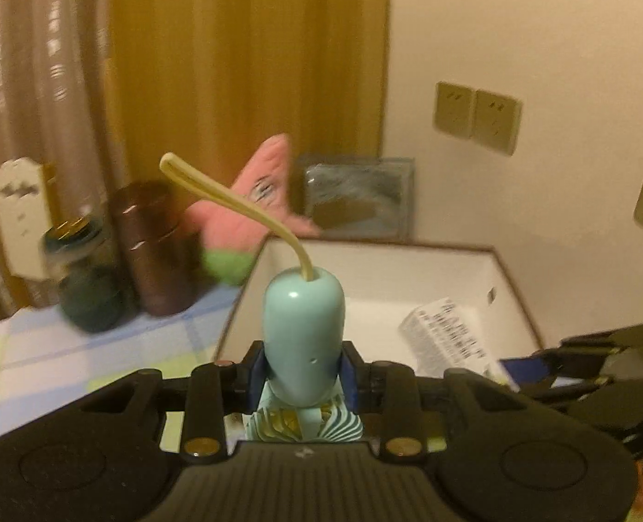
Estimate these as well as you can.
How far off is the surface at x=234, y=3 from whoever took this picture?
About 41.3 cm.

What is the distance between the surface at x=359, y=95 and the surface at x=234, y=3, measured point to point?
About 30.0 cm.

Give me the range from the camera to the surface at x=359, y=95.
About 61.6 cm.

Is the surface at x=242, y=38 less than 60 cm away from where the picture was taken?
Yep.

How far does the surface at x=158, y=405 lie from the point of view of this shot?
About 8.0 cm.

